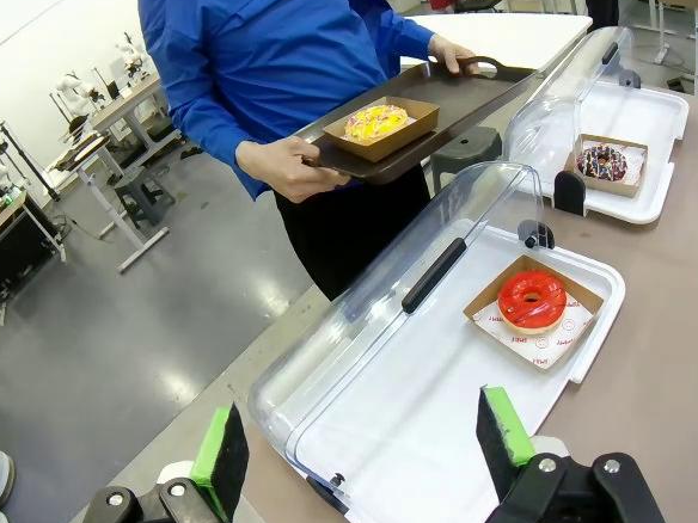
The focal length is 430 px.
Need depth of the yellow donut @ (378, 121) from the camera. Report lengths in millimeters. Just the number.
=> 588
What's nearer the camera in this picture, the spot at (238, 8) or the red-glazed donut @ (533, 301)?
=> red-glazed donut @ (533, 301)
How far does the red-glazed donut @ (533, 301) sit from the yellow donut @ (378, 121)? Report lengths in millimeters. Just the number.
=> 324
